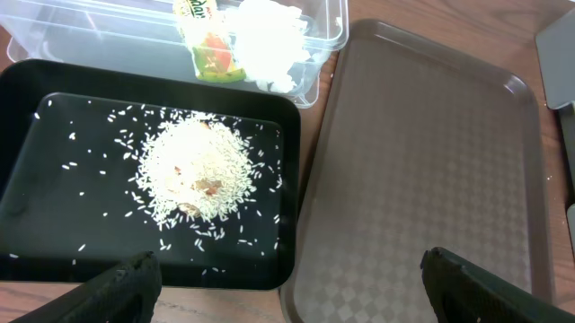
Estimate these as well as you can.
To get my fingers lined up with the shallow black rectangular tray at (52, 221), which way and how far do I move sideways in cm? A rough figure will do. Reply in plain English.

For the shallow black rectangular tray at (52, 221): 21 cm to the left.

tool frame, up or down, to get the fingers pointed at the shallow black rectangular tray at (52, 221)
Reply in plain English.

In the gripper frame, the vertical direction toward the shallow black rectangular tray at (52, 221) is down.

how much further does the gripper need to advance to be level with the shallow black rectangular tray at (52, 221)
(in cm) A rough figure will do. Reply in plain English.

I'd say 14 cm.

